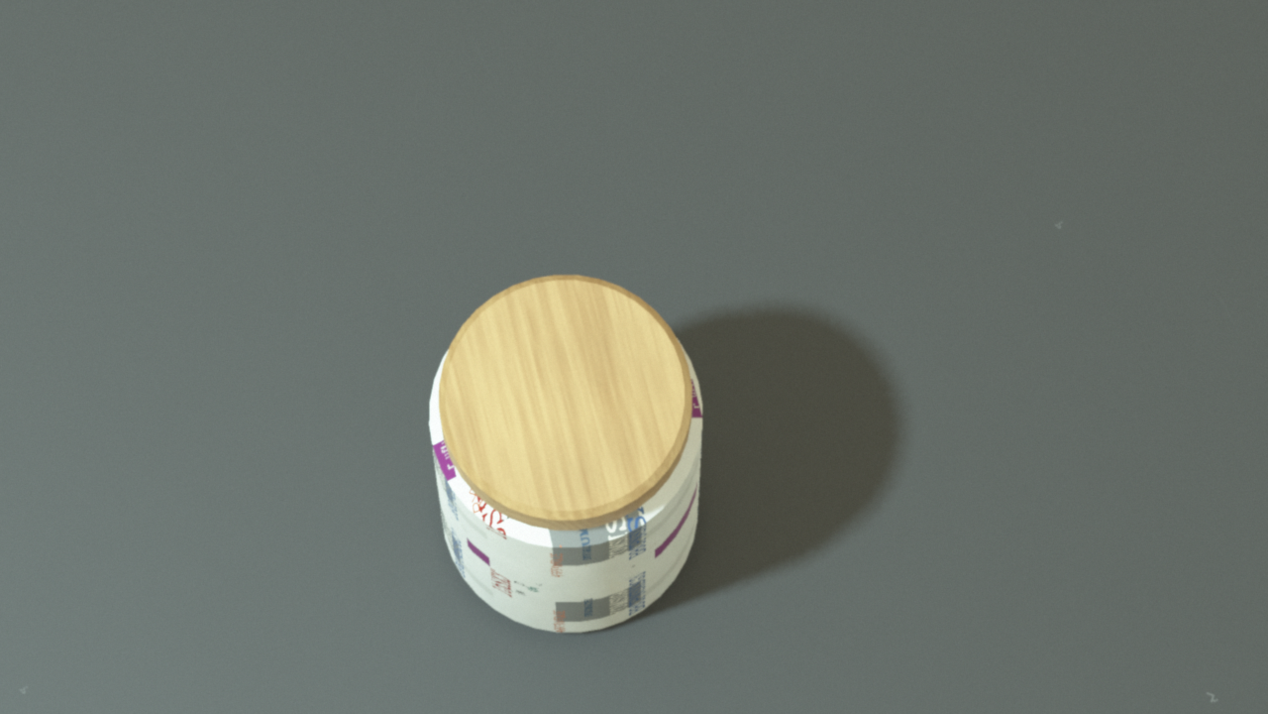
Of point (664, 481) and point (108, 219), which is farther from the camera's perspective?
point (108, 219)

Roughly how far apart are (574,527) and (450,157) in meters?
0.183

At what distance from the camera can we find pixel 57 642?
1543 millimetres

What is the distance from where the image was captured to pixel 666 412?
1.431 meters

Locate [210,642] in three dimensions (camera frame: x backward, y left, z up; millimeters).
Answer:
(-1543, 118, -79)

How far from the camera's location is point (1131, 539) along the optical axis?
5.089 feet

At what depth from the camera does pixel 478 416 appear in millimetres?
1430

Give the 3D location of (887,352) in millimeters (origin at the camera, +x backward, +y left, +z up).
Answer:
(-1566, -71, 1)

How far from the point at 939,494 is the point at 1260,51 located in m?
0.161

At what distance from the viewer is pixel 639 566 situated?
4.877 ft

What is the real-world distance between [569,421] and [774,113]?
186mm

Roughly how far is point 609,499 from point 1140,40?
0.258m

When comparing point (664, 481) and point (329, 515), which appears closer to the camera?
point (664, 481)

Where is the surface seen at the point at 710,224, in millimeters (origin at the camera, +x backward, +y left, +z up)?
(-1576, -22, 38)

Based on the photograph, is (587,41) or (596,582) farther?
(587,41)

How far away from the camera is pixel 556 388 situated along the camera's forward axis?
4.700 ft

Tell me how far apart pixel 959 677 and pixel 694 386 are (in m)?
0.141

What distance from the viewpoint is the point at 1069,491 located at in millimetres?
1555

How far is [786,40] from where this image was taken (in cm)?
159.1

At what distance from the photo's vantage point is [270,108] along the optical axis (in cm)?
158.5

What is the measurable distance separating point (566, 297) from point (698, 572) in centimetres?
13.8
